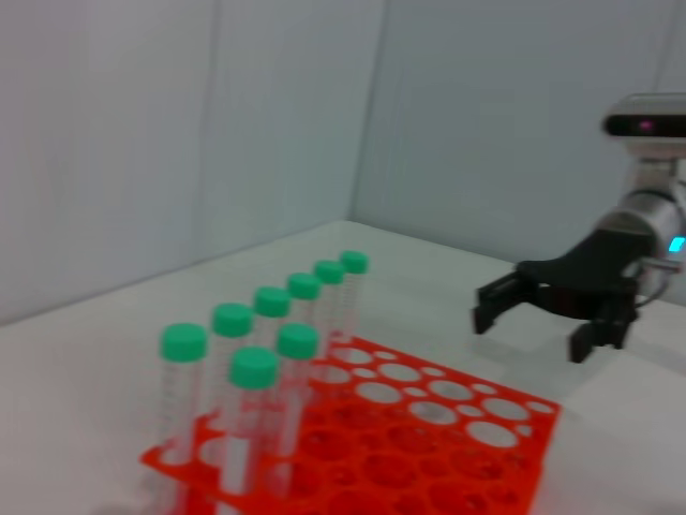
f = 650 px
the tubes actual length: 7.0 centimeters
range to the rack: 40.0 centimeters
camera-to-tubes distance: 28.3 centimeters
distance the tubes at (255, 370) to the rack at (504, 424): 18.8 centimeters
the tubes width, estimated: 1.9 centimeters
